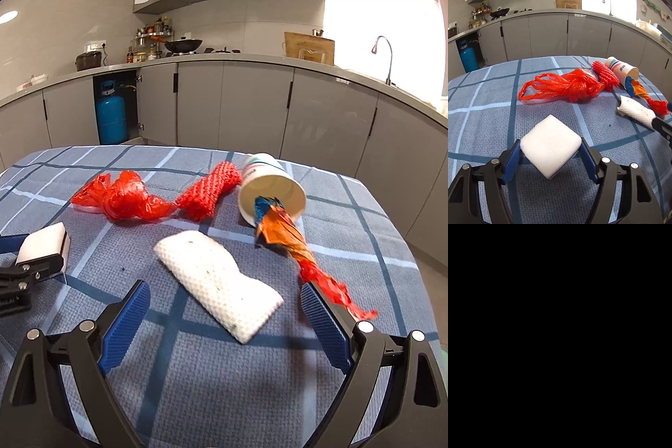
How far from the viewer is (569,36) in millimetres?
876

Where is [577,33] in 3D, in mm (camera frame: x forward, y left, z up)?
(837, -195, 776)

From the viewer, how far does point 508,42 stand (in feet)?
3.294

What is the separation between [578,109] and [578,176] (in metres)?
0.102

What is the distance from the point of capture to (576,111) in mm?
169

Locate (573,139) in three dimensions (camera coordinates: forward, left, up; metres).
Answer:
(0.109, -0.015, -0.029)

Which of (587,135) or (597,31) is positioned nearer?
(587,135)

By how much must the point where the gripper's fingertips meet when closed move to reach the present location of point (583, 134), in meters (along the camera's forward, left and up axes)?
(0.013, -0.046, 0.005)

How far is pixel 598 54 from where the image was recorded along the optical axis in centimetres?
95.6

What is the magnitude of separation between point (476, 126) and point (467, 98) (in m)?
0.108

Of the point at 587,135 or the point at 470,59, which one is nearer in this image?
the point at 587,135

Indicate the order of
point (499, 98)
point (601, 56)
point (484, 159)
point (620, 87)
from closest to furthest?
point (484, 159) → point (499, 98) → point (620, 87) → point (601, 56)

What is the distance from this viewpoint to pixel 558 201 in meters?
0.085

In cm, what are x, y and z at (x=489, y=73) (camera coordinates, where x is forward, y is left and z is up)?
(25.6, 21.0, 12.1)

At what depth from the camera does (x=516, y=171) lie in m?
0.104

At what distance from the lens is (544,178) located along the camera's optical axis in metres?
0.103

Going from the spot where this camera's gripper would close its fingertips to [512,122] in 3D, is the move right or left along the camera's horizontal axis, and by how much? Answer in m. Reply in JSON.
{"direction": "left", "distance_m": 0.058}

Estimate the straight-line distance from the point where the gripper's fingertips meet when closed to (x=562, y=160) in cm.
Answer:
4.0

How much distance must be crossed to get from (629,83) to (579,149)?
21.5 centimetres

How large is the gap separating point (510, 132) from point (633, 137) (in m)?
0.195

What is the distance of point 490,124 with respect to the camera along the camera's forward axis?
0.144m

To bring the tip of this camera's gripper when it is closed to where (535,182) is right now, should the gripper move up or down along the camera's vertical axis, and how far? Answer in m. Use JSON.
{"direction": "down", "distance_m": 0.043}

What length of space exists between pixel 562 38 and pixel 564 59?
0.850 metres

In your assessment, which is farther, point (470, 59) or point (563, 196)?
point (470, 59)

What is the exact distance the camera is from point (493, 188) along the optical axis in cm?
4.2

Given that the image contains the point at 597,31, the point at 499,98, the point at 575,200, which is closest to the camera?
the point at 575,200

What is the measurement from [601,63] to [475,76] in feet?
1.246
